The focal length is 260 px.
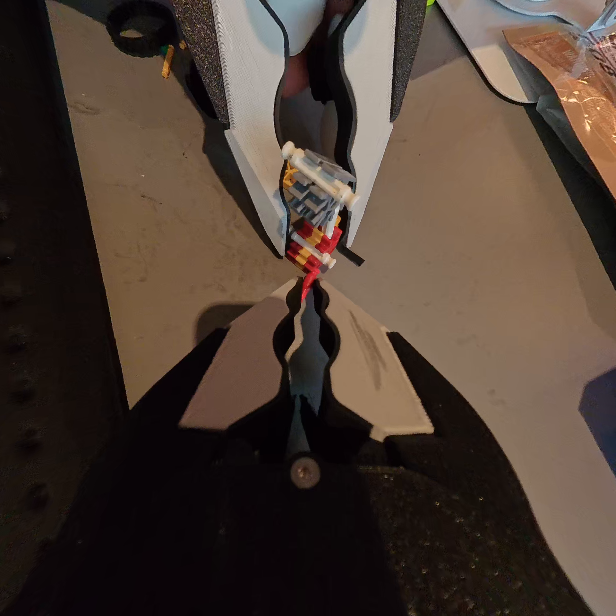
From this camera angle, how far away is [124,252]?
150 mm

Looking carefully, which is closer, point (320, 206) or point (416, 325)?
point (320, 206)

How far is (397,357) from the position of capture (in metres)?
0.084

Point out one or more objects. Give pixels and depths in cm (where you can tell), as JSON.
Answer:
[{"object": "model", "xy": [315, 213], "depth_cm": 10.2}, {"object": "brown plastic bag", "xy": [566, 83], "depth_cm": 18.0}, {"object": "black ring", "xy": [138, 33]}, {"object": "yellow peg", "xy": [167, 65], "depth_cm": 17.7}]

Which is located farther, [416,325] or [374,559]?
[416,325]

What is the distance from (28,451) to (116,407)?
3.1cm

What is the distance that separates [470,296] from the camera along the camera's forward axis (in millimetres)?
162

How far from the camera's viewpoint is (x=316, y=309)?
129mm

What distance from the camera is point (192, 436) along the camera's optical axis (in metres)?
0.062

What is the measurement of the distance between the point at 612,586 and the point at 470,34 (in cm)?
36.9

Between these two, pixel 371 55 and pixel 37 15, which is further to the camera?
pixel 37 15

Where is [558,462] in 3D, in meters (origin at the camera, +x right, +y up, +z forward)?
(0.139, -0.086, 0.144)

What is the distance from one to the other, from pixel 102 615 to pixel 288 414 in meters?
0.102

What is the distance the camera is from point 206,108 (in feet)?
0.575

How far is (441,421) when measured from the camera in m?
0.066

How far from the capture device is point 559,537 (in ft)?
0.443

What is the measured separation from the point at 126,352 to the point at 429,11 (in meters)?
0.343

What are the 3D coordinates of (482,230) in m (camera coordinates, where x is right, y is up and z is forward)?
(0.116, 0.052, 0.173)
